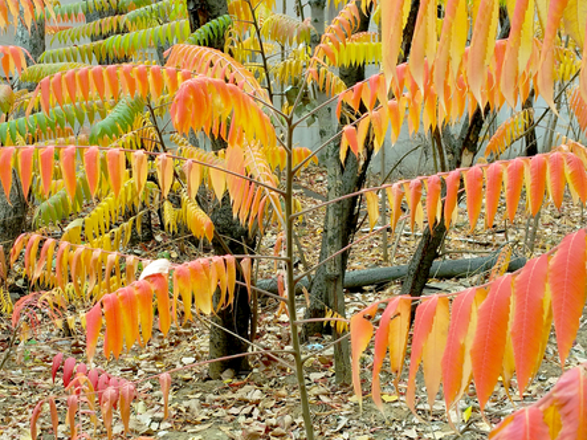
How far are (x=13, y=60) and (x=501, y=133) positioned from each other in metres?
3.05

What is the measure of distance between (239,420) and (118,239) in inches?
61.5

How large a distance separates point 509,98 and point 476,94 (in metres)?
0.10

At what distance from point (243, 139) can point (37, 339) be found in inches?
152

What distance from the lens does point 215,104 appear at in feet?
9.51

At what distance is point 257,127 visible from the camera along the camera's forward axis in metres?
2.68

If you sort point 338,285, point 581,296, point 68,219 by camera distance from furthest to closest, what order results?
point 68,219
point 338,285
point 581,296

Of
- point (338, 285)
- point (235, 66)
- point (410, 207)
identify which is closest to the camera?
point (410, 207)

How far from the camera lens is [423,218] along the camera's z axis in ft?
17.8

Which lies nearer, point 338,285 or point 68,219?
point 338,285

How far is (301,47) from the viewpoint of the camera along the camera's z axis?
5529 mm

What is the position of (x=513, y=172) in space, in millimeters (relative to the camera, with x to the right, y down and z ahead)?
(635, -133, 2211)

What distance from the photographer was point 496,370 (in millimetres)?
1228

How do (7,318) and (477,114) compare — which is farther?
(7,318)

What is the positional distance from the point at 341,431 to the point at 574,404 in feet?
13.1

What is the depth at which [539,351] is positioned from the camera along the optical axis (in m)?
1.27

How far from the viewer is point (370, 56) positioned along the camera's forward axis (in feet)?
14.5

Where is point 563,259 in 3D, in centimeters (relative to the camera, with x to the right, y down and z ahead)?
(45, 7, 126)

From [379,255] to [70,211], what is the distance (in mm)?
3441

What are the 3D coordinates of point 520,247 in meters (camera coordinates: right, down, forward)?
(2.10, 0.26, 7.06)

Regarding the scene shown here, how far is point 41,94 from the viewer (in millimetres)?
3130

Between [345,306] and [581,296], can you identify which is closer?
[581,296]

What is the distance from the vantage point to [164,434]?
476cm
